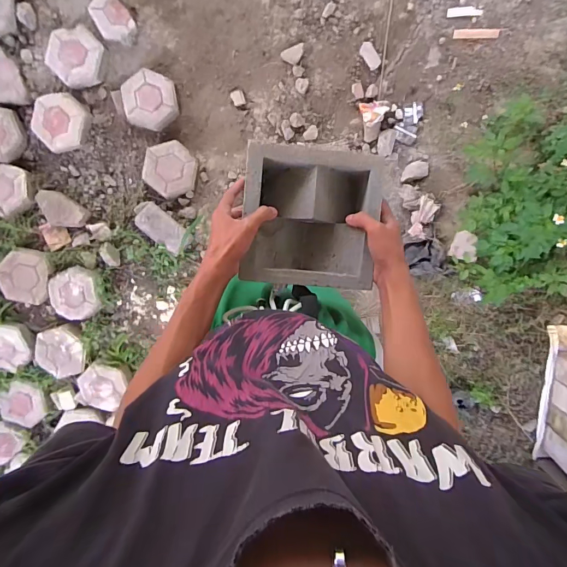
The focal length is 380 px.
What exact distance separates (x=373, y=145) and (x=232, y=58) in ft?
2.141

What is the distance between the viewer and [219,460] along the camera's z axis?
238 mm

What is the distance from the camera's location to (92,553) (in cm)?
18.9

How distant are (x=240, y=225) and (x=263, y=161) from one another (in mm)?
99

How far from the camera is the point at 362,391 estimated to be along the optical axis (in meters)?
0.325

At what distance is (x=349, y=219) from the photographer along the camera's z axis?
561 mm

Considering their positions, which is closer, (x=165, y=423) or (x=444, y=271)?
(x=165, y=423)

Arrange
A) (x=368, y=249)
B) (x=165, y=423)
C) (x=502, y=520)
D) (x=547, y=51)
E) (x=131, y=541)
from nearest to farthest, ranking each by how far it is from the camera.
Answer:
(x=131, y=541) → (x=502, y=520) → (x=165, y=423) → (x=368, y=249) → (x=547, y=51)

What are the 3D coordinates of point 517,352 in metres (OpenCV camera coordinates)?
(0.908, 0.266, 1.463)

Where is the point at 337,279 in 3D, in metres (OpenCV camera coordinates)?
(0.079, -0.006, 0.556)

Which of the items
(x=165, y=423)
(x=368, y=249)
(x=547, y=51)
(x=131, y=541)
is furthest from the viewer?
(x=547, y=51)

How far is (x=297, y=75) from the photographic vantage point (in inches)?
58.54

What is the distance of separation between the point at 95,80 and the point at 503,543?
5.548ft

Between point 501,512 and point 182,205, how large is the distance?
142.8cm

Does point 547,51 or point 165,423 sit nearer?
point 165,423

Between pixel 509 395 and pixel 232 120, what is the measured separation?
155.3 cm

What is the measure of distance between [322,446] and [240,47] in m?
1.613

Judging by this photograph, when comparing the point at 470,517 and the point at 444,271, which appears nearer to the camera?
the point at 470,517

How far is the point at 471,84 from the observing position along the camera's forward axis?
1461 millimetres

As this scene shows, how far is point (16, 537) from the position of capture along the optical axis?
19.2 cm

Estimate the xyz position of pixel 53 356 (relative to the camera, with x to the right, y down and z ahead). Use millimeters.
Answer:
(-881, 282, 1447)

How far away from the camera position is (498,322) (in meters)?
1.463

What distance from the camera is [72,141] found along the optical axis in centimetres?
142.4
